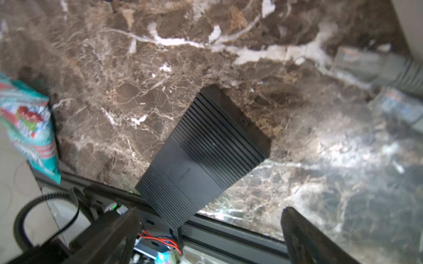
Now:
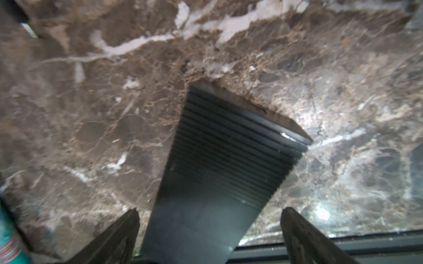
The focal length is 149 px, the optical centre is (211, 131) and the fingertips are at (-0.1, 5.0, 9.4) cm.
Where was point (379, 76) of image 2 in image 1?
[341, 132]
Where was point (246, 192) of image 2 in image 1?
[218, 174]
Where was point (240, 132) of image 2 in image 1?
[224, 132]
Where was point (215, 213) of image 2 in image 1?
[193, 180]
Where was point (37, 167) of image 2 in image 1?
[83, 101]
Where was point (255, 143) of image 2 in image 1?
[232, 143]
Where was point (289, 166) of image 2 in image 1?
[249, 167]
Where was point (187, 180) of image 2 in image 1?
[181, 150]
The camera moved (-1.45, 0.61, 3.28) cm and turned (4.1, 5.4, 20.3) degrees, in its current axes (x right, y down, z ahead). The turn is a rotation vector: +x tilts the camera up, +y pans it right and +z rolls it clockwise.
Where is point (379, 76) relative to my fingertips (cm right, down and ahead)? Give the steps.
Same point in image 1: (341, 132)
Lens distortion: small
Without the rotation = (341, 132) rotated by (-4.1, -5.4, -20.3) degrees = (312, 103)
Parallax in x = 312 - 379 = -67 px
Pixels from centre = 312 - 211 = 101 px
Depth = (focal length * move right - pixels from centre * move ahead) / parallax = (149 * (-1.45) - 101 * 3.28) / (-67) = (-216.05 - 331.28) / (-67) = -547.33 / (-67) = 8.2 cm
Right of the camera ≈ 9.2 cm
Down from the camera ≈ -2.8 cm
From the fingertips = (right, down, depth) - fingertips = (9.2, -2.8, 8.2) - (-0.1, 5.0, 9.4) = (9.3, -7.8, -1.2) cm
Between the fingers? no
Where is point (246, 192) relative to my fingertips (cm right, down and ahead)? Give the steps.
Same point in image 1: (218, 174)
Lens distortion: small
Without the rotation = (218, 174) rotated by (-4.1, -5.4, -20.3) degrees = (221, 183)
Parallax in x = 221 - 246 = -25 px
Pixels from centre = 221 - 211 = 10 px
Depth = (focal length * move right - pixels from centre * move ahead) / parallax = (149 * (-1.45) - 10 * 3.28) / (-25) = (-216.05 - 32.8) / (-25) = -248.85 / (-25) = 10.0 cm
Right of the camera ≈ 2.3 cm
Down from the camera ≈ 3.9 cm
From the fingertips = (right, down, depth) - fingertips = (2.3, 3.9, 10.0) - (-0.1, 5.0, 9.4) = (2.4, -1.1, 0.6) cm
Between the fingers? maybe
